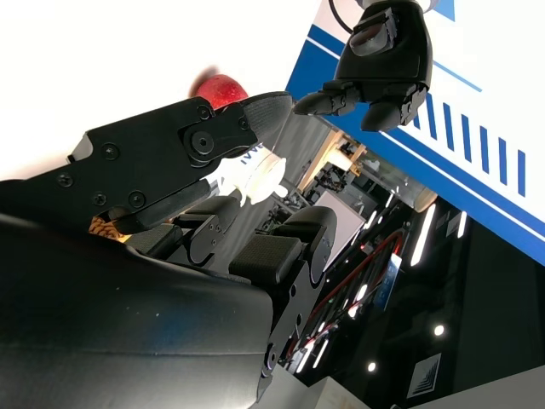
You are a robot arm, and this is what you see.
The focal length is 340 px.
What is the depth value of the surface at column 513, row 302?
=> About 2646 millimeters.
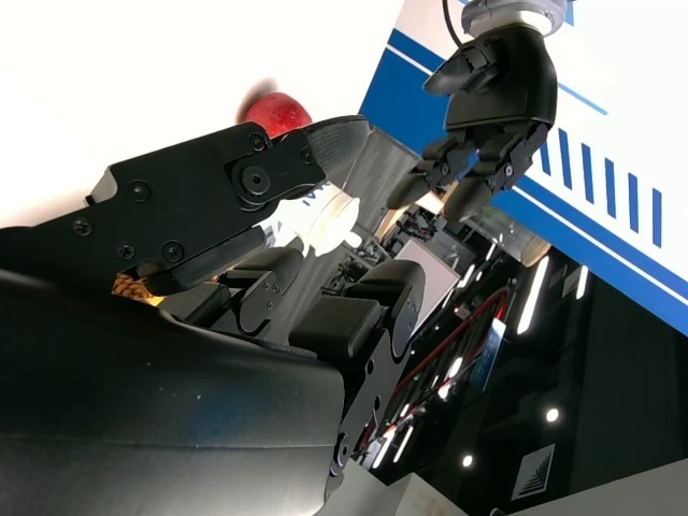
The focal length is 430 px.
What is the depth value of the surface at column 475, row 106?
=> About 344 millimeters.
